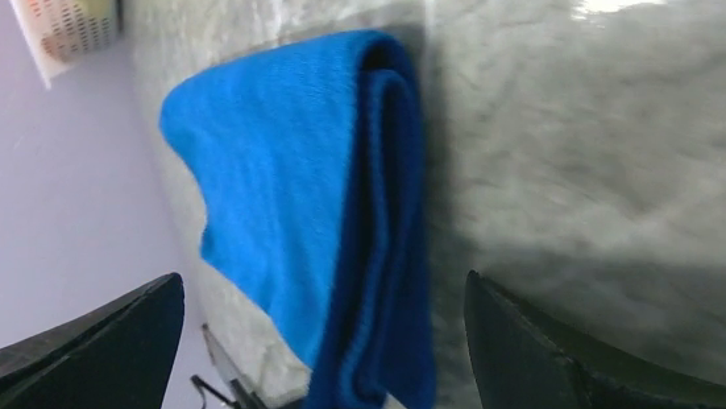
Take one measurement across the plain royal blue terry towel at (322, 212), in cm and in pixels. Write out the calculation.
True size ≈ 13.7 cm
Endpoints: (271, 50), (384, 403)
Size in pixels = √((384 - 271)² + (403 - 50)²) = 371 px
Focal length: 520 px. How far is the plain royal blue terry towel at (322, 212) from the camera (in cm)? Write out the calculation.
Depth = focal length × true size / size in pixels = 520 × 13.7 / 371 = 19.2 cm
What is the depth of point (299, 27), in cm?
20.2
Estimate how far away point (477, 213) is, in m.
0.139
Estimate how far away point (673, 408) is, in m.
0.057
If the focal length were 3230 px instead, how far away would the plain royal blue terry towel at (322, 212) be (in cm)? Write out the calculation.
Depth = focal length × true size / size in pixels = 3230 × 13.7 / 371 = 119.3 cm
